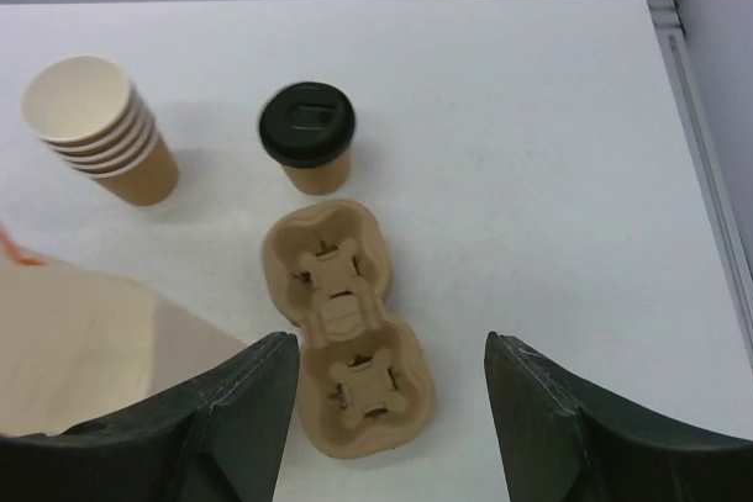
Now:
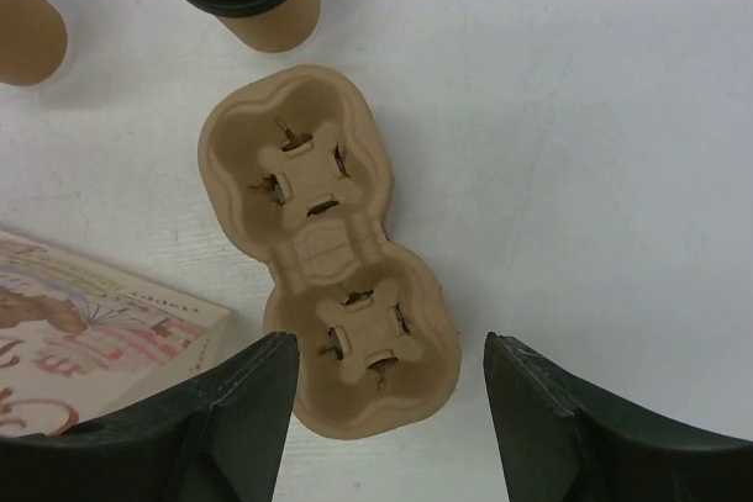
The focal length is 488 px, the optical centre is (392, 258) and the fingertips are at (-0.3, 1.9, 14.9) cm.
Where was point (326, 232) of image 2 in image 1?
[343, 303]
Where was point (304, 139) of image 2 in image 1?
[332, 249]
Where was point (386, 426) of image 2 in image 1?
[377, 447]
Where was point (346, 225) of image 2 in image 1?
[358, 299]
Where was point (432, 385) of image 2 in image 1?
[413, 416]
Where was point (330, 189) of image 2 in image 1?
[347, 283]
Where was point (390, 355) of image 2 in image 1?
[382, 407]
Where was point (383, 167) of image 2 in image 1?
[386, 264]
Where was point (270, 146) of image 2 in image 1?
[308, 252]
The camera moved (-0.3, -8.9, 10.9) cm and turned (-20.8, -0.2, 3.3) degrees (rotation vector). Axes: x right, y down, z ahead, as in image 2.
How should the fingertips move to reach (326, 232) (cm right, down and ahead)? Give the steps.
In image 1: (343, 303)
Lens distortion: small
Without the rotation = (343, 303) rotated by (20.8, 0.2, -3.3) degrees = (341, 125)
Parallax in y = 125 - 232 = -107 px
Pixels from centre = 125 - 258 = -133 px
Depth = (focal length × move down - pixels from centre × move ahead) / parallax = (488 × (-8.9) - (-133) × 10.9) / (-107) = (-4343.2 - (-1449.7)) / (-107) = -2893.5 / (-107) = 27.0 cm
Right of the camera = (x - centre x) × depth / focal length = (326 - 392) × 27.0 / 488 = -3.7 cm
Down from the camera = (y - centre y) × depth / focal length = (232 - 258) × 27.0 / 488 = -1.4 cm
Offset = (right, down, depth) - fingertips = (-3.7, -1.4, 27.0) - (-0.3, 1.9, 14.9) = (-3.4, -3.3, 12.1) cm
If I closed now, would that point be between the fingertips? no
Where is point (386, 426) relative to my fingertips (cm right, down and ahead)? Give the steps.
In image 1: (377, 447)
Lens distortion: small
Without the rotation = (377, 447) rotated by (20.8, 0.2, -3.3) degrees = (385, 262)
Parallax in y = 262 - 426 = -164 px
Pixels from centre = 262 - 258 = 4 px
Depth = (focal length × move down - pixels from centre × move ahead) / parallax = (488 × (-8.9) - 4 × 10.9) / (-164) = (-4343.2 - 43.6) / (-164) = -4386.8 / (-164) = 26.7 cm
Right of the camera = (x - centre x) × depth / focal length = (386 - 392) × 26.7 / 488 = -0.3 cm
Down from the camera = (y - centre y) × depth / focal length = (426 - 258) × 26.7 / 488 = 9.2 cm
Offset = (right, down, depth) - fingertips = (-0.3, 9.2, 26.7) - (-0.3, 1.9, 14.9) = (0.0, 7.3, 11.8) cm
If I closed now, would that point be between the fingertips? no
